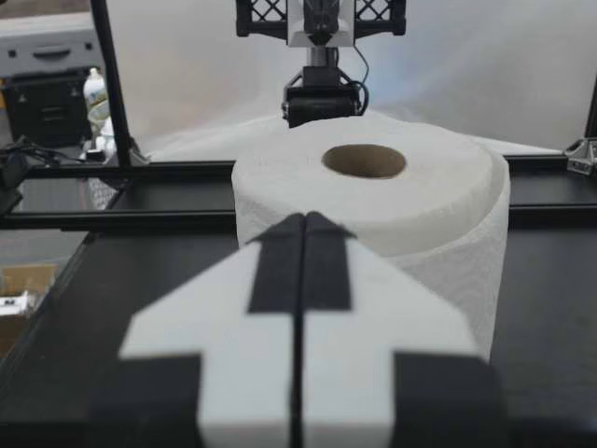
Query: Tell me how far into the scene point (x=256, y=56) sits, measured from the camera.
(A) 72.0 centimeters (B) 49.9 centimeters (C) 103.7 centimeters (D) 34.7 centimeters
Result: (C)
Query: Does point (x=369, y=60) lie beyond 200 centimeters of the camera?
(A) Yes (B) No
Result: (B)
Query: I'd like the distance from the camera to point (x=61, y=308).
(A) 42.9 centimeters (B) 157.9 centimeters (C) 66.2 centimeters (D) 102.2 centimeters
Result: (C)
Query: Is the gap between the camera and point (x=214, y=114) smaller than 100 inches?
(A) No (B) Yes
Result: (B)
